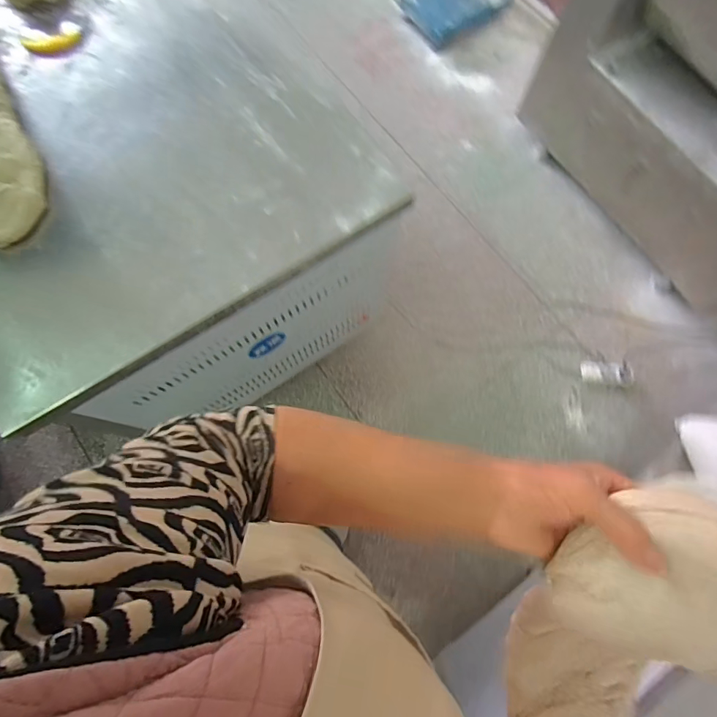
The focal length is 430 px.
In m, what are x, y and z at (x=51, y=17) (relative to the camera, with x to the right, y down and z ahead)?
(-0.640, -0.711, 0.896)

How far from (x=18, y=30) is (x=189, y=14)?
0.346m

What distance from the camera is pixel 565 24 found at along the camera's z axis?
1331mm

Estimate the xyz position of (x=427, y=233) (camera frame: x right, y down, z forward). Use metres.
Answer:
(0.250, -0.450, 1.552)

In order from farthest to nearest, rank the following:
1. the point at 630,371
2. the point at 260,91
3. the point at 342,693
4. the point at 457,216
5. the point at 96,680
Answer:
the point at 457,216, the point at 630,371, the point at 260,91, the point at 342,693, the point at 96,680

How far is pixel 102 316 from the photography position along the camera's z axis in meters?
0.701

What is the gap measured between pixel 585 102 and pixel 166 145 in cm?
131.5

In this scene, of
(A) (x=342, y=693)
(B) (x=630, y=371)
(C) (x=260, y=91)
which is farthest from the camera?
(B) (x=630, y=371)

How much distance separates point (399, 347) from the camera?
56.74 inches

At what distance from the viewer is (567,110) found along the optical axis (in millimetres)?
1466

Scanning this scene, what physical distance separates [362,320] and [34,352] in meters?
0.768

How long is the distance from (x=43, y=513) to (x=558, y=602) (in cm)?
32.5

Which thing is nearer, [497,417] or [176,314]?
[176,314]

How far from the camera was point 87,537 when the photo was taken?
0.172 meters

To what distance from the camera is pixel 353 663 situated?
19.9 centimetres

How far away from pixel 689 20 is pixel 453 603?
68.02 inches

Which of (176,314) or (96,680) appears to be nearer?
(96,680)

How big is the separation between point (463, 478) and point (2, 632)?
0.263m

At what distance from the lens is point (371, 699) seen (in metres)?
0.187

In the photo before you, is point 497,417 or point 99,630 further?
point 497,417

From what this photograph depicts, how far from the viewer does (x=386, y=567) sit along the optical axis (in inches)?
50.30

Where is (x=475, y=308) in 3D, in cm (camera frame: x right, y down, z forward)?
(40.7, -17.4, 149.2)

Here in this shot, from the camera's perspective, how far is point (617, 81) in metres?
1.278
